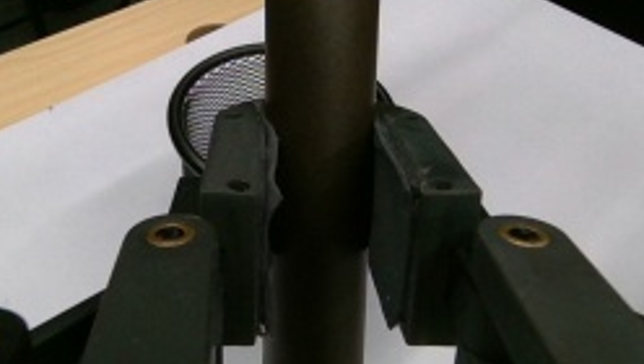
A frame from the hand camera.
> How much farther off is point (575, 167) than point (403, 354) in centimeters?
9.7 cm
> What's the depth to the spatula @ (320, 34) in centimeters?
7.8 cm
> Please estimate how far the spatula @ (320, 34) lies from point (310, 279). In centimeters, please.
3.9 cm
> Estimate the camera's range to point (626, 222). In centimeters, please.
33.8 cm
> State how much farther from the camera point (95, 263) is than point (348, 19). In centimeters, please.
19.5 cm
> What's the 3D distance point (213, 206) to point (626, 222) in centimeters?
32.4 cm
